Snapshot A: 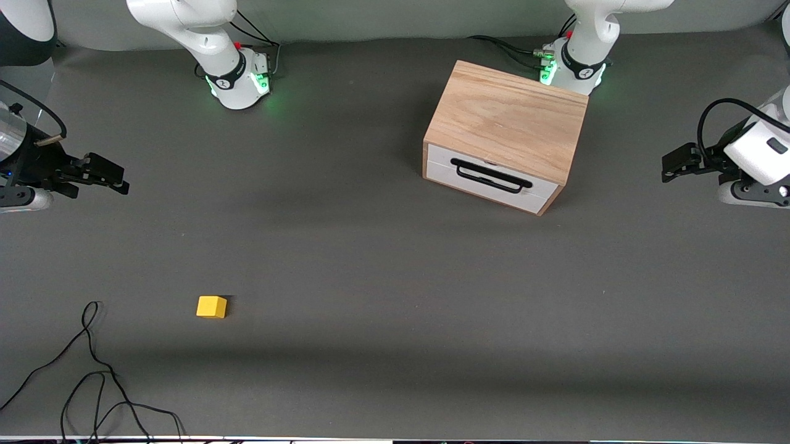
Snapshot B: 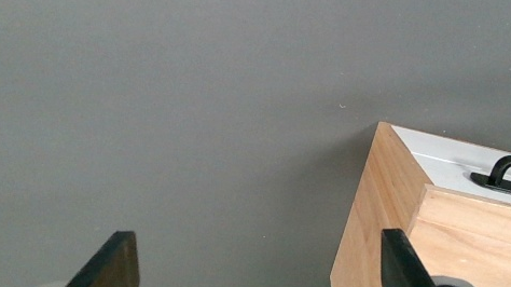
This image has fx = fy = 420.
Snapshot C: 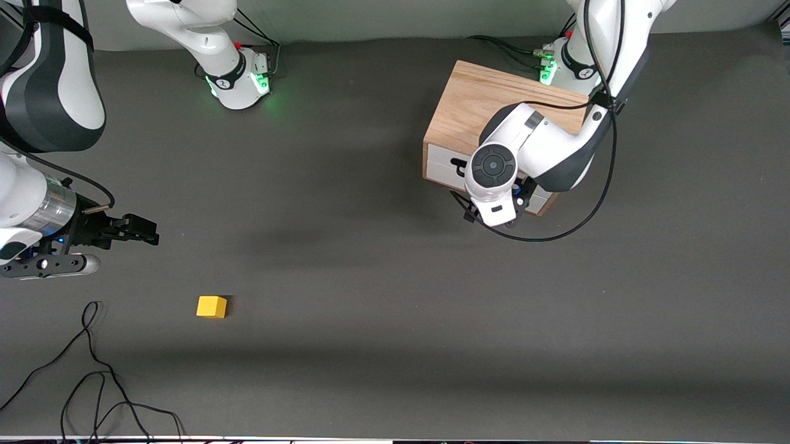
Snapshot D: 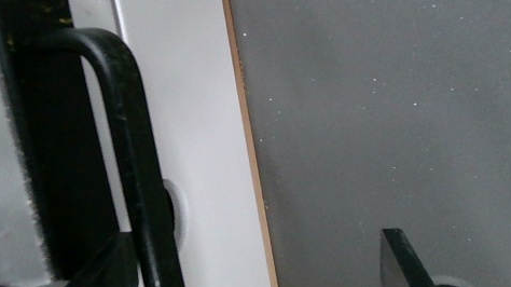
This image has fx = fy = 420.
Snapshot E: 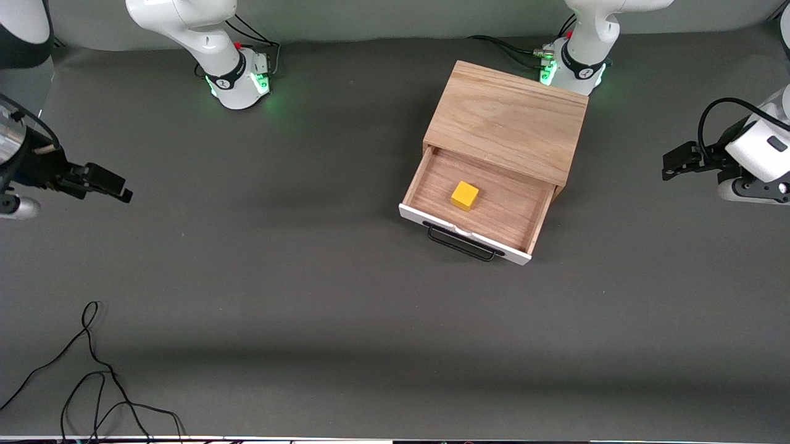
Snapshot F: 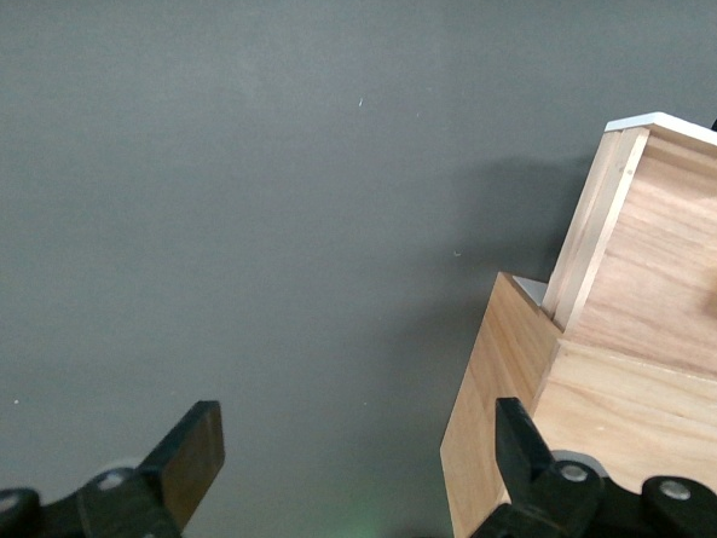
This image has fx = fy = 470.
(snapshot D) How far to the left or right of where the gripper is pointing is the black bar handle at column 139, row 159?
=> Left 3.5 cm
